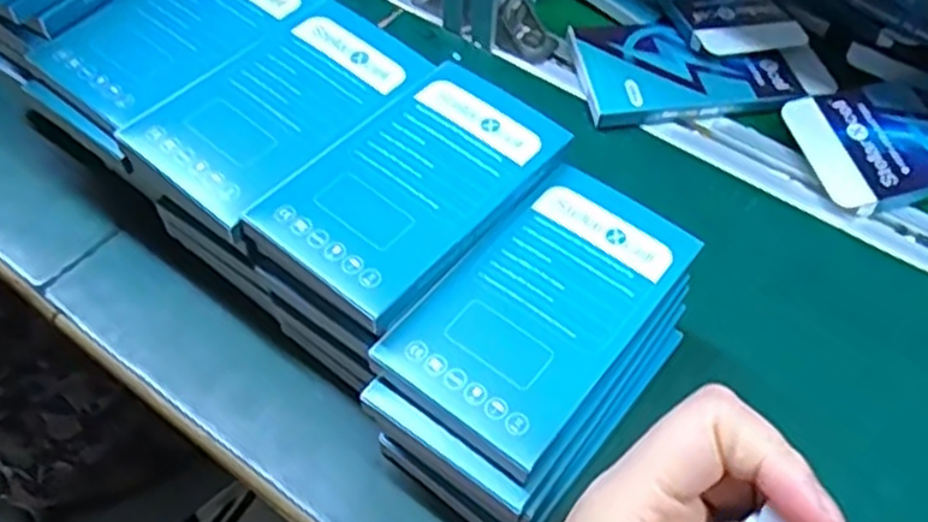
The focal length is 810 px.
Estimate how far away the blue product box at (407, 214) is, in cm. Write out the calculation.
Opposite edges: (304, 284), (502, 90)
Actual size ≈ 12.0 cm
Size in pixels = √((502 - 304)² + (284 - 90)²) = 277 px
Distance from the camera = focal length · actual size / size in pixels = 810 · 12.0 / 277 = 35.1 cm
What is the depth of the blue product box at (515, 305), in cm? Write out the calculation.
Opposite edges: (623, 195), (447, 429)
Actual size ≈ 12.0 cm
Size in pixels = √((623 - 447)² + (429 - 195)²) = 293 px
Distance from the camera = focal length · actual size / size in pixels = 810 · 12.0 / 293 = 33.2 cm
